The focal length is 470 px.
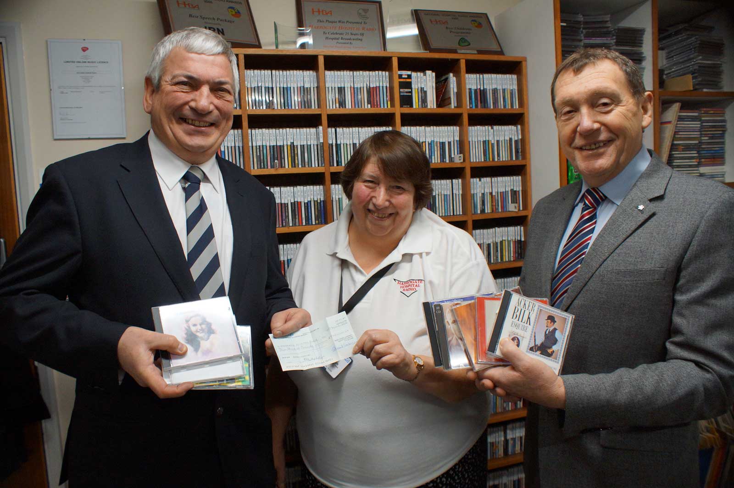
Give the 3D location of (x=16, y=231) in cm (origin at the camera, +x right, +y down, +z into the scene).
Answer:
(-193, -7, 261)

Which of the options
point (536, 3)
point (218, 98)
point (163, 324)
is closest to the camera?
point (163, 324)

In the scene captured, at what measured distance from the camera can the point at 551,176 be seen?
10.1ft

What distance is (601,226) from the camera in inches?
57.1

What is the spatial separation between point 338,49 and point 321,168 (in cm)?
76

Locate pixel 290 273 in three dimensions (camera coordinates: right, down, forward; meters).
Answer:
(-0.31, 0.12, 1.94)

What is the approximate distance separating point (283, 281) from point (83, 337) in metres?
0.71

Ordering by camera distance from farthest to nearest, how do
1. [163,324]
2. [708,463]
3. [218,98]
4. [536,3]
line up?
[536,3]
[708,463]
[218,98]
[163,324]

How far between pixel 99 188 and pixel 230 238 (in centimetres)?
38

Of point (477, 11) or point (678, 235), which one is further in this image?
point (477, 11)

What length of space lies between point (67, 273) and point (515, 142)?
2819 millimetres

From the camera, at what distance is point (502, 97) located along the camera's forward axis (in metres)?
3.20

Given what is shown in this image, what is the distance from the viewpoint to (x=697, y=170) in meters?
3.24

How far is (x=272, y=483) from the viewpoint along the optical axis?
1.59 meters

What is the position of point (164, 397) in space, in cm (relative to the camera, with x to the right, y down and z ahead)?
(-47, 35, 109)

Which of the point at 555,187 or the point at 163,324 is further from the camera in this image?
the point at 555,187

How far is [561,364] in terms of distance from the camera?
127cm

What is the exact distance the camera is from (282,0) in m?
2.97

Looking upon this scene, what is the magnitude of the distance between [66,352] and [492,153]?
276cm

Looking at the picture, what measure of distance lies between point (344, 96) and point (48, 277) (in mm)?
2053

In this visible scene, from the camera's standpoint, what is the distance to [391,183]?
70.5 inches

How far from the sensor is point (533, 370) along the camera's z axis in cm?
121

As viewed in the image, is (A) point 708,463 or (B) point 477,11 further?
(B) point 477,11
